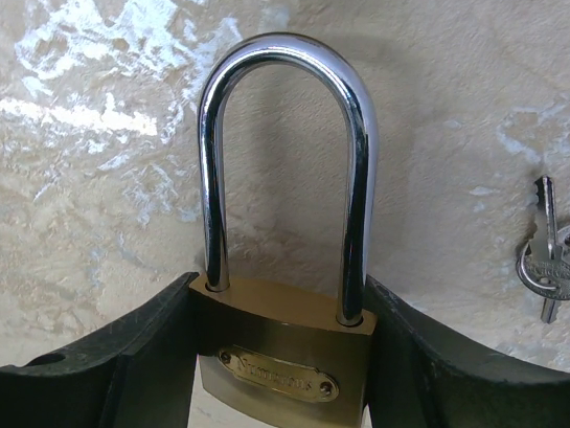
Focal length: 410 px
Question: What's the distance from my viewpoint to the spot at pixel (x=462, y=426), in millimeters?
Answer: Looks like 59 millimeters.

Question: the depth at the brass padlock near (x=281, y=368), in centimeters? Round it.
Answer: Looks like 11 centimeters.

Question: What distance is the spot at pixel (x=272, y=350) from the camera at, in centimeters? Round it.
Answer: The spot at pixel (x=272, y=350) sits about 11 centimeters away.

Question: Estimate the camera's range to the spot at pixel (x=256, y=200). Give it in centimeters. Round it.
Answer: The camera is 14 centimeters from the spot at pixel (x=256, y=200).

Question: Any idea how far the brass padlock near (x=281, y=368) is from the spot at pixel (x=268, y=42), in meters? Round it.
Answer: That's roughly 0.08 meters.

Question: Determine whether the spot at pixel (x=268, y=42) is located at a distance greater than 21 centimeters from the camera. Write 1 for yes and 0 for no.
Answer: 0

